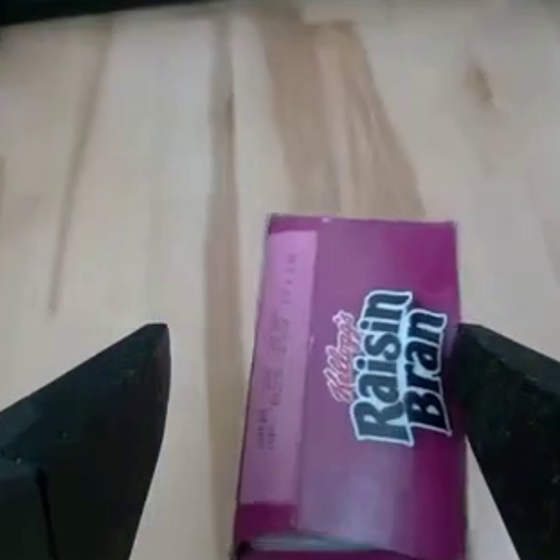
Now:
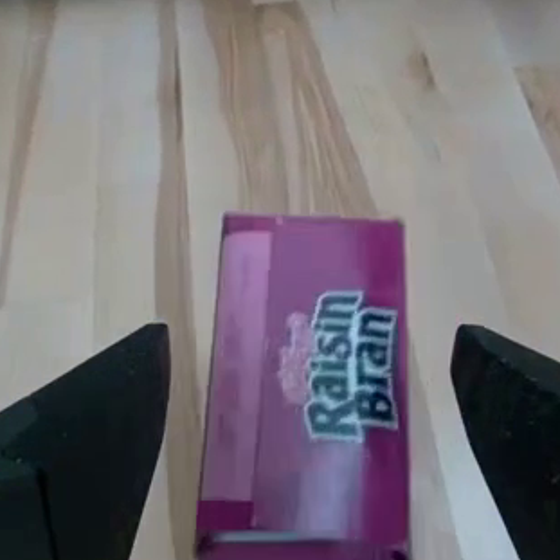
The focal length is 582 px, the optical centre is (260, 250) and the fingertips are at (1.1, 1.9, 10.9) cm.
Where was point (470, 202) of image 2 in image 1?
[531, 217]
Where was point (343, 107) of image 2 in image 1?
[396, 121]
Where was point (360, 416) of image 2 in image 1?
[411, 419]
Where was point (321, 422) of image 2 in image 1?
[368, 423]
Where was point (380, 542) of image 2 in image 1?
[432, 556]
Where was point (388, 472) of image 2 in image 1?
[440, 480]
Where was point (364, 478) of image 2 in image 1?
[414, 484]
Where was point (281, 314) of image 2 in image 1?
[327, 312]
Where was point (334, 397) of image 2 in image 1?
[382, 397]
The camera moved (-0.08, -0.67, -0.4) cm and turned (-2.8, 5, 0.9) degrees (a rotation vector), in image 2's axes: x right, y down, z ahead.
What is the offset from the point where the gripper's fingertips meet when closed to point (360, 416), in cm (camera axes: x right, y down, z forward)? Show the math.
Match in image 1: (411, 419)
Lens distortion: small
Without the rotation = (411, 419) rotated by (2.8, -5, -0.9) degrees = (359, 384)
Disparity in y = 384 - 416 = -32 px
Pixels from centre = 384 - 250 = 134 px
Depth = (focal length * move down - pixels from centre * move ahead) / disparity = (582 * (-0.67) - 134 * (-0.4)) / (-32) = (-389.94 - (-53.6)) / (-32) = -336.34 / (-32) = 10.5 cm
Right of the camera = (x - centre x) * depth / focal length = (360 - 260) * 10.5 / 582 = 1.8 cm
Down from the camera = (y - centre y) * depth / focal length = (416 - 250) * 10.5 / 582 = 3.0 cm
Offset = (right, down, depth) - fingertips = (1.8, 3.0, 10.5) - (1.1, 1.9, 10.9) = (0.7, 1.1, -0.4) cm
Between the fingers? yes
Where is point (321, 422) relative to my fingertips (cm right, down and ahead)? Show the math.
Match in image 1: (368, 423)
Lens distortion: small
Without the rotation = (368, 423) rotated by (2.8, -5, -0.9) degrees = (318, 389)
Disparity in y = 389 - 422 = -33 px
Pixels from centre = 389 - 250 = 139 px
Depth = (focal length * move down - pixels from centre * move ahead) / disparity = (582 * (-0.67) - 139 * (-0.4)) / (-33) = (-389.94 - (-55.6)) / (-33) = -334.34 / (-33) = 10.1 cm
Right of the camera = (x - centre x) * depth / focal length = (321 - 260) * 10.1 / 582 = 1.1 cm
Down from the camera = (y - centre y) * depth / focal length = (422 - 250) * 10.1 / 582 = 3.0 cm
Offset = (right, down, depth) - fingertips = (1.1, 3.0, 10.1) - (1.1, 1.9, 10.9) = (0.0, 1.1, -0.8) cm
Between the fingers? yes
